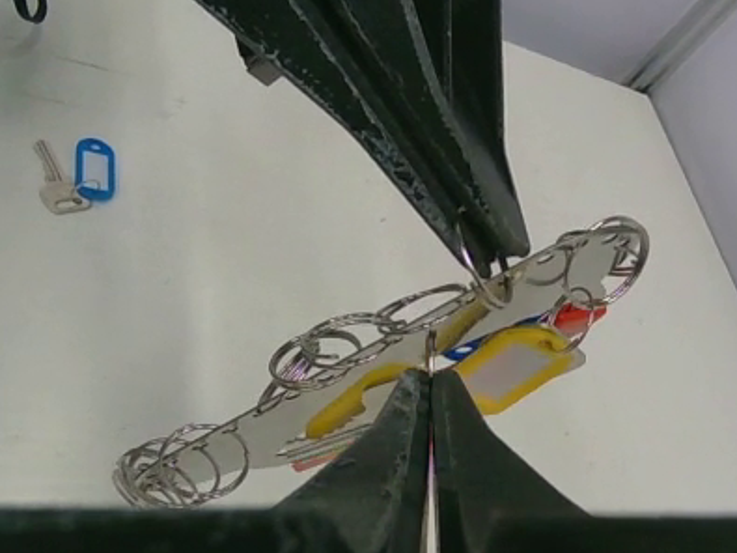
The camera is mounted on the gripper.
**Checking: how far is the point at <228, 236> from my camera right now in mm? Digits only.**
480

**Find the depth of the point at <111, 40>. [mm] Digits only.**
529

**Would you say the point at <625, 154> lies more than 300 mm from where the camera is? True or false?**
true

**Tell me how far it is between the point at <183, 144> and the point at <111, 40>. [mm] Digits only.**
96

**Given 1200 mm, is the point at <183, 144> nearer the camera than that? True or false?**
true

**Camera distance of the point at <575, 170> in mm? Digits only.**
716

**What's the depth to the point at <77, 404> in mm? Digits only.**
379

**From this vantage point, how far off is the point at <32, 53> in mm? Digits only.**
492

